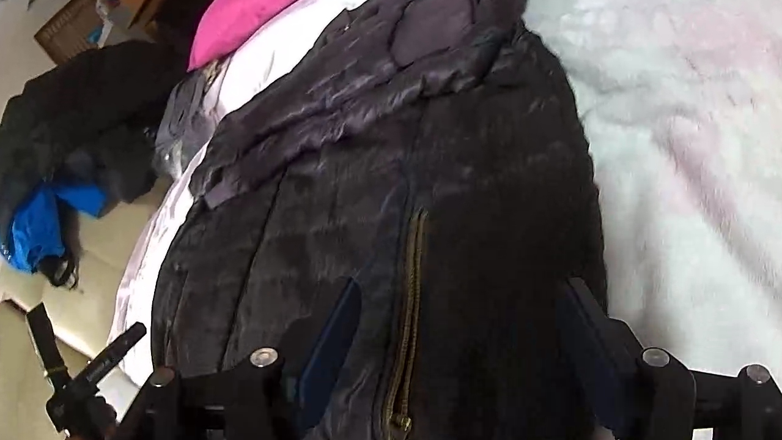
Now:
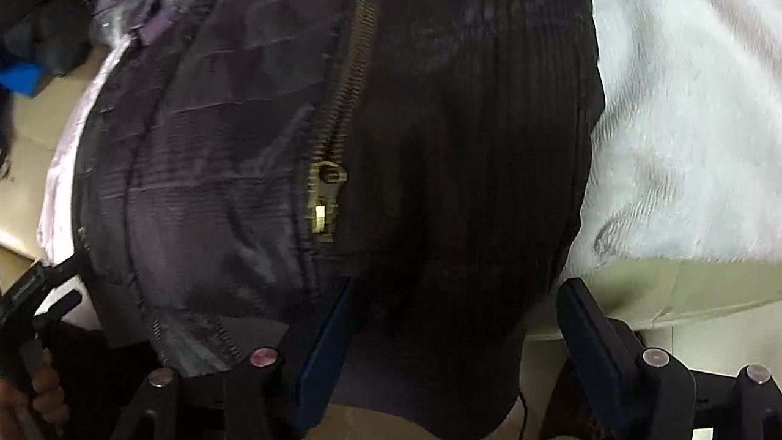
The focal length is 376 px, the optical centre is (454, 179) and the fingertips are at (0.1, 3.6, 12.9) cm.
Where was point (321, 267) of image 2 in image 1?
out of view
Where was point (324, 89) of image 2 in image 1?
[388, 350]
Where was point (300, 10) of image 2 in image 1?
[356, 246]
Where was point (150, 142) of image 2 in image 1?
[237, 344]
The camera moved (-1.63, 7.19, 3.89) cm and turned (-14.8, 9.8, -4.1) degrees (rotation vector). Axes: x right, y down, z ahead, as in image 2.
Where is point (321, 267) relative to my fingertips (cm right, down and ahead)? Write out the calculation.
Match in image 1: out of view, so can't triangulate
Depth by eye ≈ 12.7 cm
Right of the camera ≈ -4.8 cm
Down from the camera ≈ 3.2 cm
Offset = (right, down, depth) - fingertips = (-4.8, 3.2, 12.7) - (0.1, 3.6, 12.9) = (-4.9, -0.4, -0.2) cm
Between the fingers? maybe
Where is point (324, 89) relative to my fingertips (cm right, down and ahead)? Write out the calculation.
Match in image 1: (388, 350)
Lens distortion: too large to triangulate
Depth by eye ≈ 14.5 cm
Right of the camera ≈ -5.3 cm
Down from the camera ≈ -3.7 cm
Offset = (right, down, depth) - fingertips = (-5.3, -3.7, 14.5) - (0.1, 3.6, 12.9) = (-5.4, -7.3, 1.6) cm
Between the fingers? no
